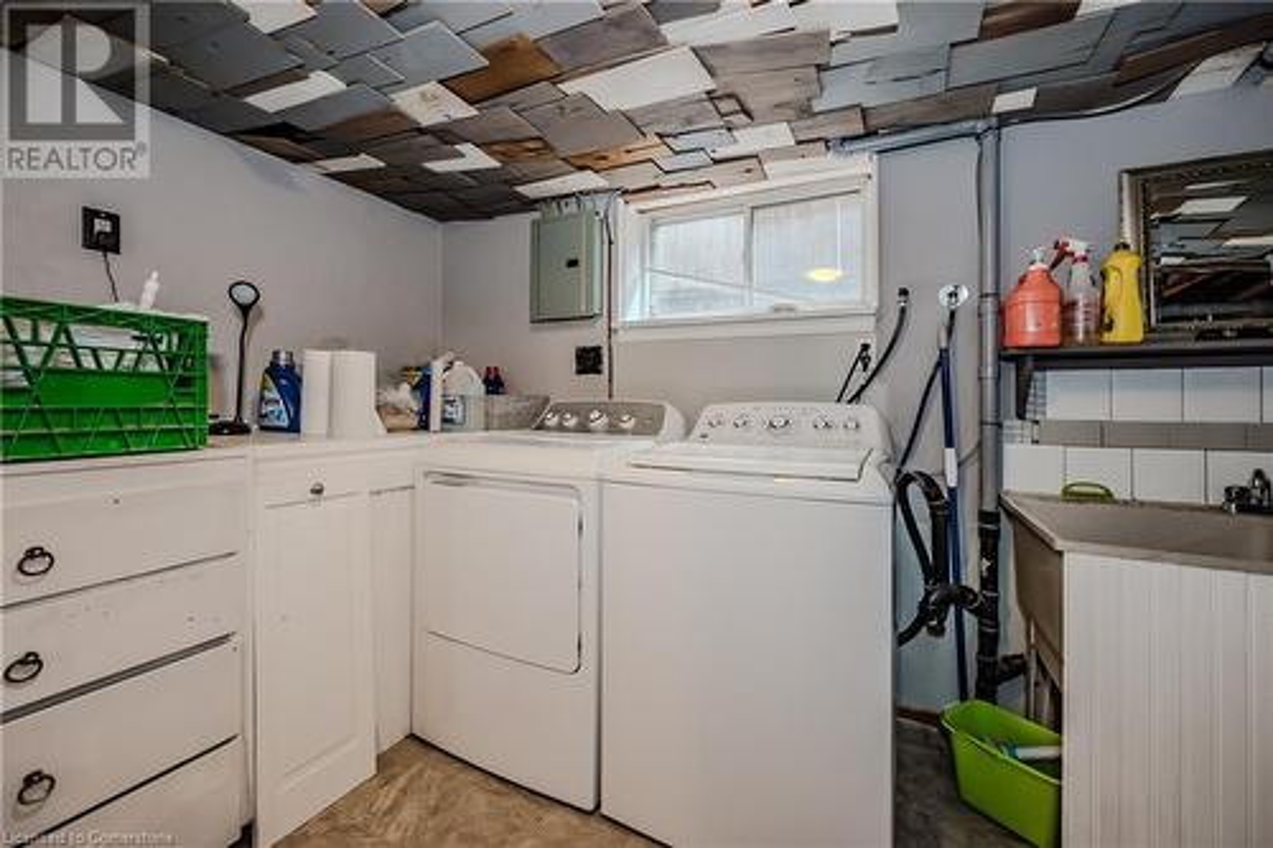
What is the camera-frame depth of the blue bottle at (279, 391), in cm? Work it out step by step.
Edge pixels: (280, 349), (279, 431)
Physical size across the line of sight: about 29.1 cm
Size in pixels = sqrt((280 - 279)^2 + (431 - 349)^2) = 82 px
Focal length: about 570 px
Depth = focal length * physical size / size in pixels = 570 * 29.1 / 82 = 202.3 cm
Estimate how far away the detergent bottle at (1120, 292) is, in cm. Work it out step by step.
Edge pixels: (1123, 241), (1123, 344)
Physical size across the line of sight: about 29.8 cm
Size in pixels = 344 - 241 = 103 px
Depth = focal length * physical size / size in pixels = 570 * 29.8 / 103 = 164.9 cm
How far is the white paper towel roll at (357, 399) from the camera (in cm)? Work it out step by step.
Edge pixels: (357, 350), (357, 438)
Physical size across the line of sight: about 29.0 cm
Size in pixels = 438 - 350 = 88 px
Depth = focal length * physical size / size in pixels = 570 * 29.0 / 88 = 187.8 cm
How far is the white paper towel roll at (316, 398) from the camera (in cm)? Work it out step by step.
Edge pixels: (316, 349), (314, 436)
Physical size across the line of sight: about 29.3 cm
Size in pixels = sqrt((316 - 314)^2 + (436 - 349)^2) = 87 px
Depth = focal length * physical size / size in pixels = 570 * 29.3 / 87 = 192.0 cm
